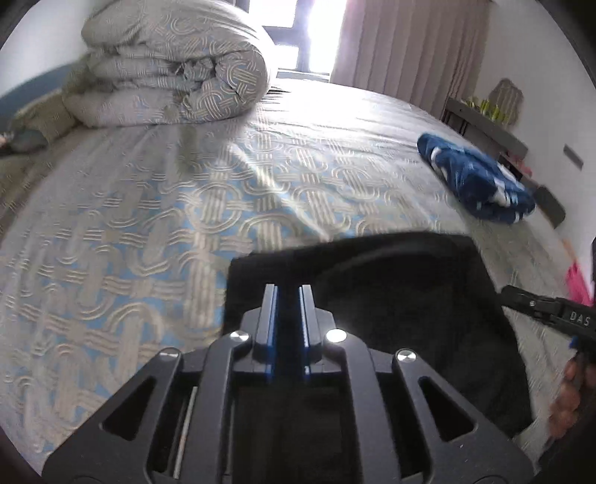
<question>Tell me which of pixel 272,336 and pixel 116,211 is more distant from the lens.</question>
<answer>pixel 116,211</answer>
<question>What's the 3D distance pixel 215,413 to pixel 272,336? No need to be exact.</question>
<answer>0.04 m</answer>
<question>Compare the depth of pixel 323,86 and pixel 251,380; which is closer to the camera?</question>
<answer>pixel 251,380</answer>
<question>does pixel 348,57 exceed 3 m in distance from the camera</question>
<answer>no</answer>
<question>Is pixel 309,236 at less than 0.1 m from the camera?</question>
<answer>no</answer>
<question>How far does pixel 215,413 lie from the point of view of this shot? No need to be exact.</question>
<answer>0.04 m</answer>
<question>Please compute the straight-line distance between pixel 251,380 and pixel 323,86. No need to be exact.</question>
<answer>1.15 m</answer>
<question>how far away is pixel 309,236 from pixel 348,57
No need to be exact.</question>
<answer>1.98 m</answer>
